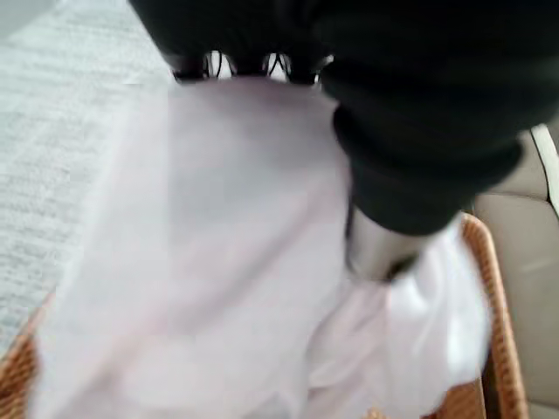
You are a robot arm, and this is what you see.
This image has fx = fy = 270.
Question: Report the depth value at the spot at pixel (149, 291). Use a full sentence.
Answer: As far as I can tell, the spot at pixel (149, 291) is 3.6 inches from the camera.

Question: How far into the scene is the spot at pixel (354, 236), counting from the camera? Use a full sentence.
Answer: Looking through the camera, the spot at pixel (354, 236) is about 3.3 inches away.

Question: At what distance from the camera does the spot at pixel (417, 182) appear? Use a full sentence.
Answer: The depth of the spot at pixel (417, 182) is 2.4 inches.

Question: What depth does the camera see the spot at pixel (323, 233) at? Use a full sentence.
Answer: From the lens, the spot at pixel (323, 233) is about 3.3 inches away.

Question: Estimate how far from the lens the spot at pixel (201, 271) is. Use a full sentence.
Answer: The camera sees the spot at pixel (201, 271) at a depth of 3.5 inches.

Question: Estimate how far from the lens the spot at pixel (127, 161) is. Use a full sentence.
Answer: The spot at pixel (127, 161) appears at a camera distance of 3.7 inches.

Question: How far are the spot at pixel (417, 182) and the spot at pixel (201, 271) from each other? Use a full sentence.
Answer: Taking depth into account, the spot at pixel (417, 182) and the spot at pixel (201, 271) are 2.7 inches apart.

